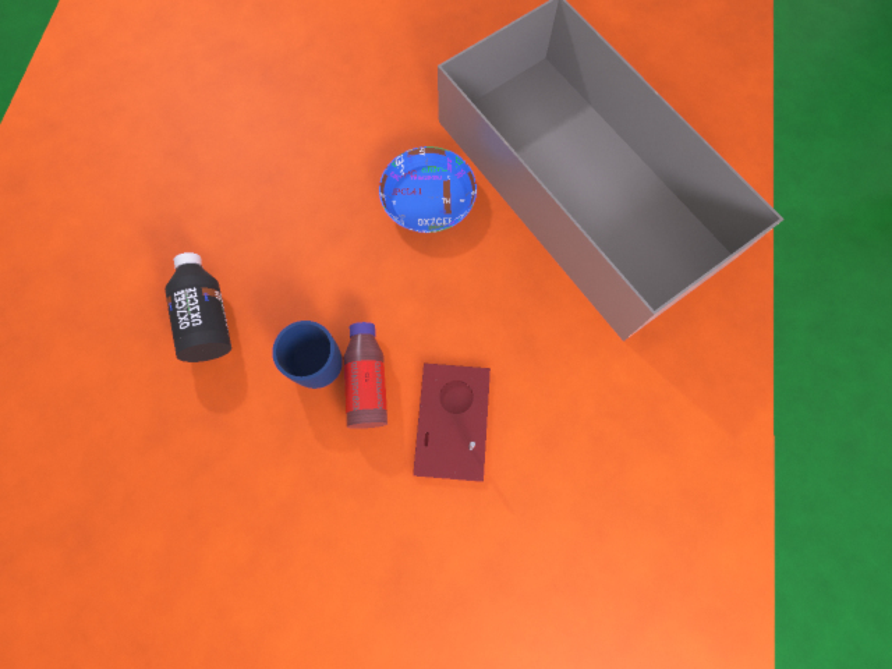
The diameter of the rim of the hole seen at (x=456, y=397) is 1.6 inches.
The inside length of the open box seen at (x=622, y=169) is 15.0 inches.
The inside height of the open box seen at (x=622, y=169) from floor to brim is 3.9 inches.
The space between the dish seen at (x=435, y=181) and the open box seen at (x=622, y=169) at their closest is 0.7 inches.
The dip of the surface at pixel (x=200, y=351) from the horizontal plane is 89 degrees.
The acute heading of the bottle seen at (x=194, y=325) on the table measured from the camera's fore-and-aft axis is 16 degrees.
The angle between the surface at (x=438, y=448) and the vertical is 90 degrees.
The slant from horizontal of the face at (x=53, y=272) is 0 degrees.
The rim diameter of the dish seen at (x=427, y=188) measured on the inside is 4.7 inches.
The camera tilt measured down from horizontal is 74 degrees.
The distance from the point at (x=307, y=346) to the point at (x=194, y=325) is 4.9 inches.
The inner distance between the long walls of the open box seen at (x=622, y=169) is 7.2 inches.
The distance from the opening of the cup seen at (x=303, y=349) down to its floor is 2.3 inches.
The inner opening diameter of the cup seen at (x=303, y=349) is 2.3 inches.
